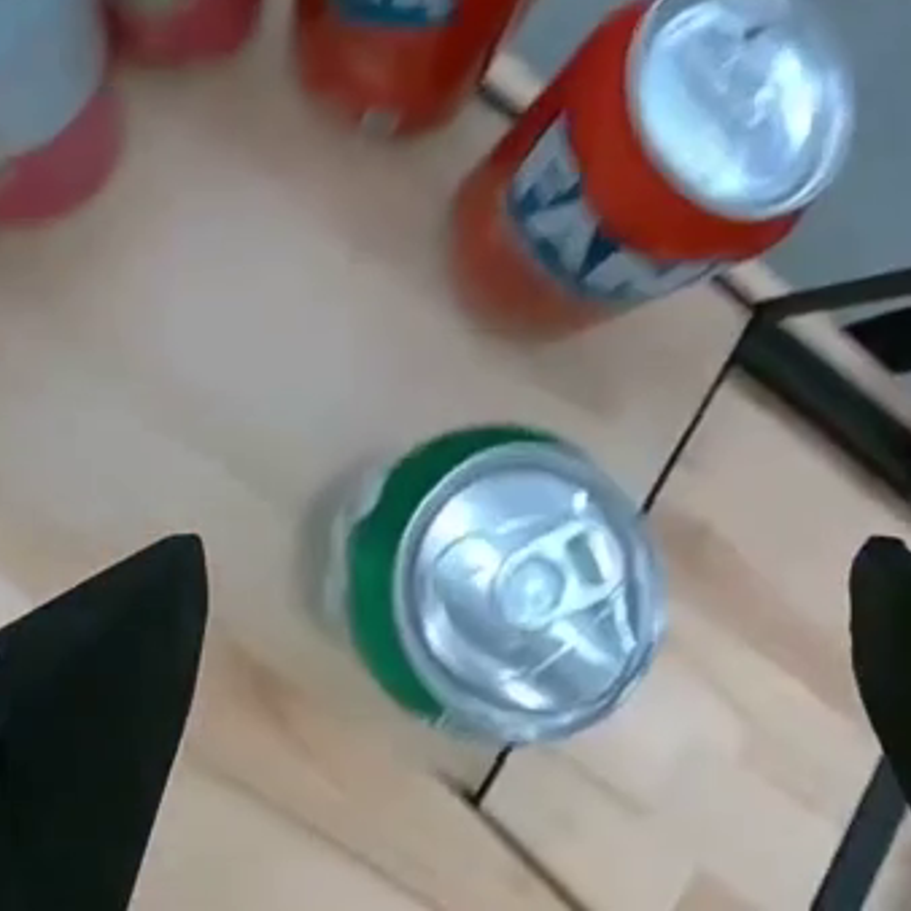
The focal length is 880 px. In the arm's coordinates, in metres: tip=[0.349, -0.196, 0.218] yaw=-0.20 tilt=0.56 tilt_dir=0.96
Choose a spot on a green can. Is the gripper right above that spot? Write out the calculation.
Green can: pixel (497, 583)
Where the gripper would land: (412, 570)
Gap right in the image ≈ 0.017 m
Gap up in the image ≈ -0.003 m
Image right, in the arm's axes = (cos(yaw), sin(yaw)) = (cos(-0.20), sin(-0.20)) = (0.980, -0.199)
Image up, in the arm's axes = (-sin(yaw), cos(yaw)) = (0.199, 0.980)
Move = gap right × image right + gap up × image up = 0.017 × (0.980, -0.199) + (-0.003) × (0.199, 0.980) = (0.016, -0.006) m
Goal = tip + move = (0.349, -0.196) + (0.016, -0.006) = (0.365, -0.202) m
Distance to move = √(0.016² + (-0.006)²) = 0.017 m
Lined up (within 0.02 m)? 0.017 < 0.02, so yes
